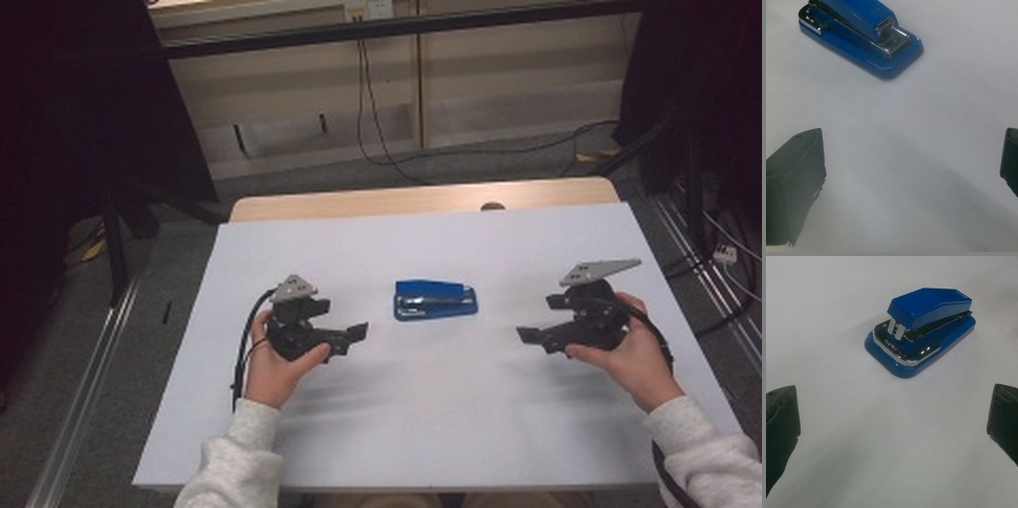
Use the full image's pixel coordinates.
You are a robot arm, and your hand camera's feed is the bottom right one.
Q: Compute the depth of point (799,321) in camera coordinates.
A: 20.9cm.
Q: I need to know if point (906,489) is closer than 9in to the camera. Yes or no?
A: Yes.
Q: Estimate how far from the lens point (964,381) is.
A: 21.7cm.
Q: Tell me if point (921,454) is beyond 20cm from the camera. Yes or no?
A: No.
